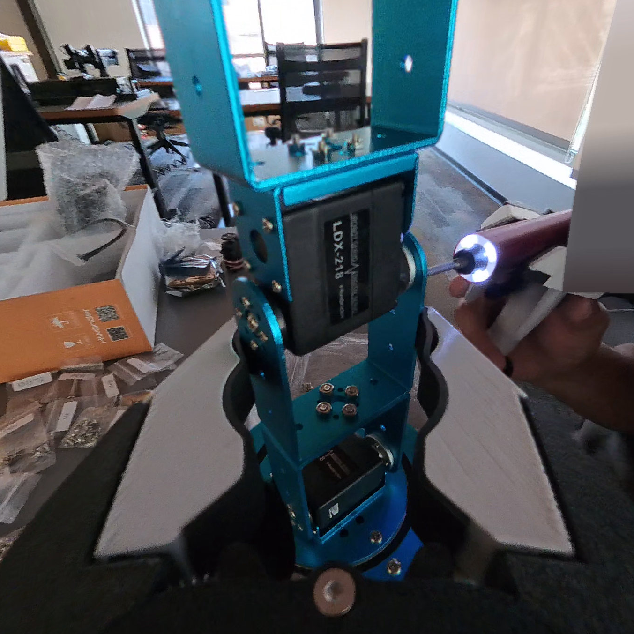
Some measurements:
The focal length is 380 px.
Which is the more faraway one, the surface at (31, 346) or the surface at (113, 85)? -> the surface at (113, 85)
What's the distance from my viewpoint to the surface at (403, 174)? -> approx. 10.2 cm
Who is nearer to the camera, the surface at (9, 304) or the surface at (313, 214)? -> the surface at (313, 214)
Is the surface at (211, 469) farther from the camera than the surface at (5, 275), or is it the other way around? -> the surface at (5, 275)
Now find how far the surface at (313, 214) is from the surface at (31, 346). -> approx. 39.9 cm
